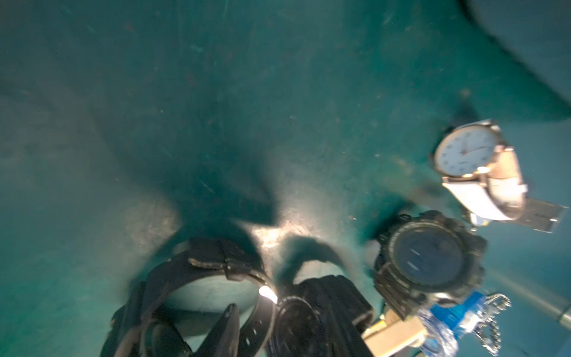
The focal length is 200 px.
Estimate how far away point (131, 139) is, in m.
0.08
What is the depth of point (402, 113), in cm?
11.4
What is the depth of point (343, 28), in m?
0.09
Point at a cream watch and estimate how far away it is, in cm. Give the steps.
Location: (476, 164)
Endpoints: (463, 125), (495, 220)
Span in the image = √((495 - 463)² + (220 - 125)²) = 100 px
Actual span ≈ 6.3 cm
Distance from the camera = focal length · actual span / span in the image = 200 · 6.3 / 100 = 12.6 cm
